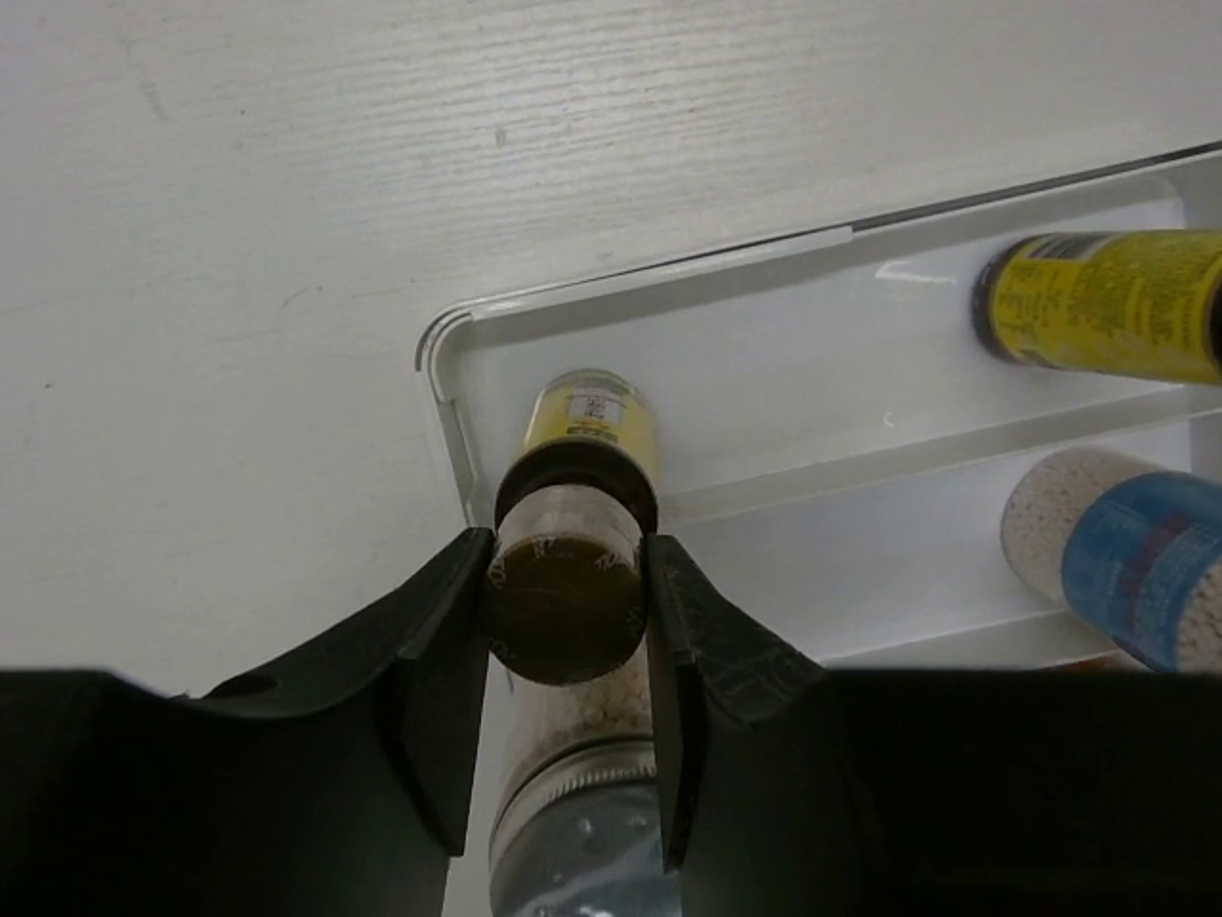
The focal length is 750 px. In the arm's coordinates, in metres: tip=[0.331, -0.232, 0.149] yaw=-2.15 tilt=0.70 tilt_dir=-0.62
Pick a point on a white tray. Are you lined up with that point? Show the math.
White tray: pixel (443, 367)
Spot straight below the gripper: (569, 550)
Gap right in the picture ≈ -0.042 m
Gap up in the picture ≈ 0.031 m
Picture right, in the arm's axes = (cos(yaw), sin(yaw)) = (cos(-2.15), sin(-2.15)) = (-0.547, -0.837)
Picture up, in the arm's axes = (-sin(yaw), cos(yaw)) = (0.837, -0.547)
Move = gap right × picture right + gap up × picture up = -0.042 × (-0.547, -0.837) + 0.031 × (0.837, -0.547) = (0.049, 0.018) m
New position = tip + move = (0.331, -0.232) + (0.049, 0.018) = (0.380, -0.214) m
Length of the move = √(0.049² + 0.018²) = 0.052 m
Lined up (within 0.02 m)? 0.052 ≥ 0.02, so no
